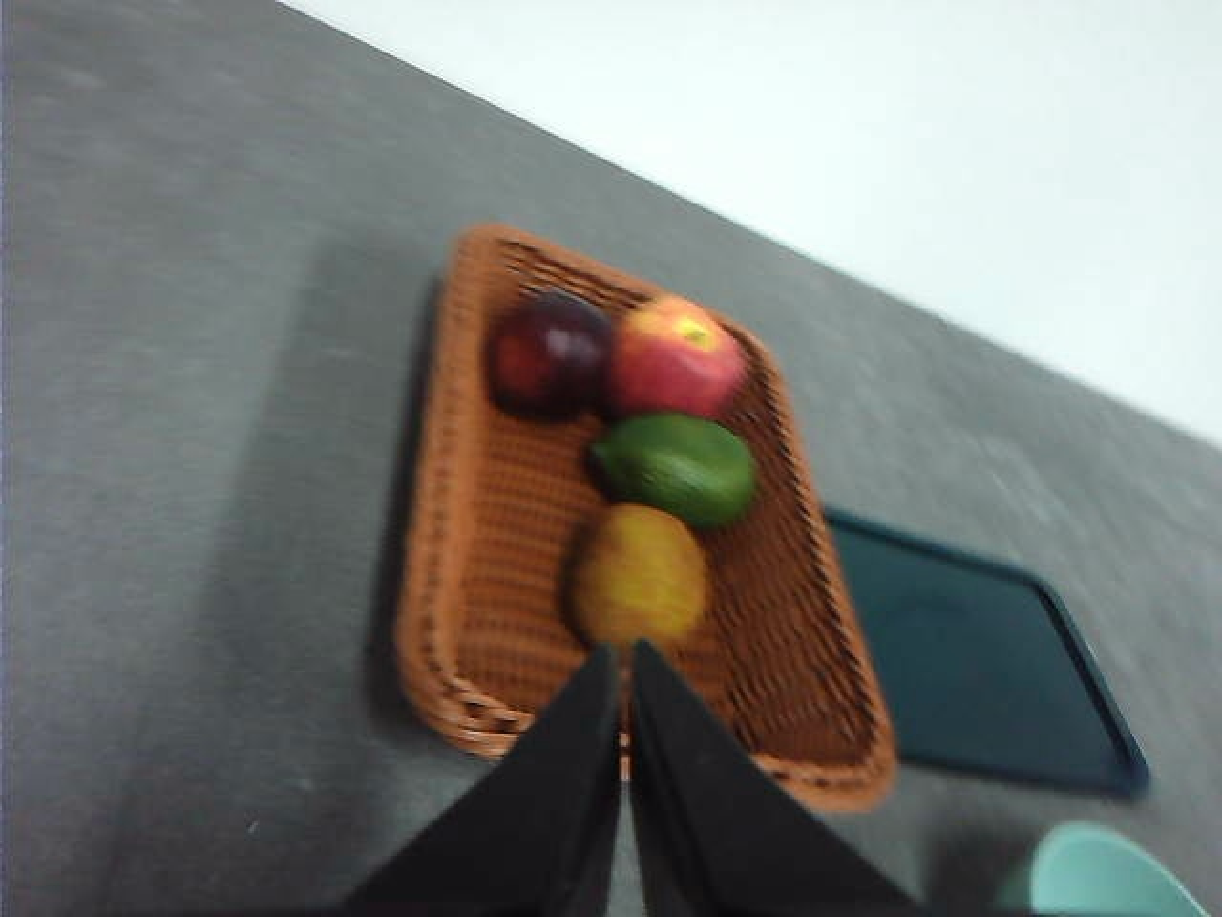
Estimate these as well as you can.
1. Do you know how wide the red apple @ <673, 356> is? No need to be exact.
around 3 inches
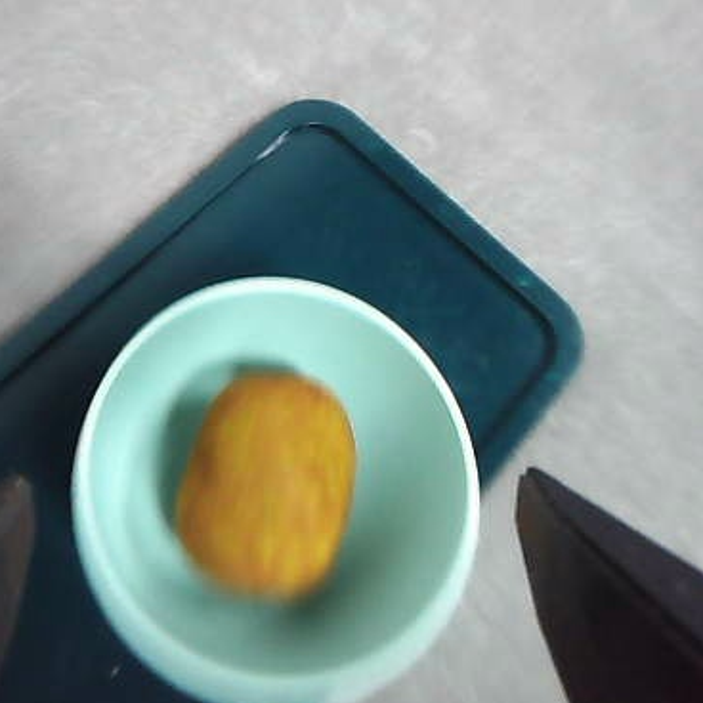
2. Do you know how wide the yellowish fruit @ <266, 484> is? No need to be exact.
around 2 inches
